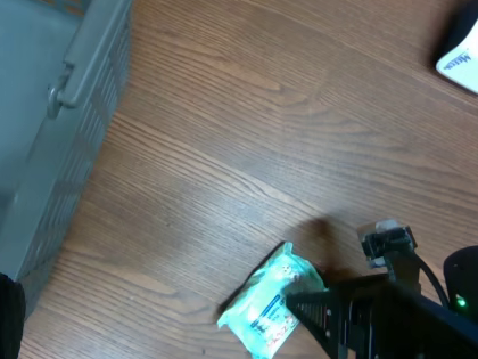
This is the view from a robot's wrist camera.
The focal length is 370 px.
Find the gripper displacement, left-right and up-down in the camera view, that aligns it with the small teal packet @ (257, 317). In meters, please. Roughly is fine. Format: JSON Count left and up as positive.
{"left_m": -0.07, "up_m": -0.26}
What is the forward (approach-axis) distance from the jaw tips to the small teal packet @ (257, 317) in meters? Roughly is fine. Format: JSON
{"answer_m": 0.23}
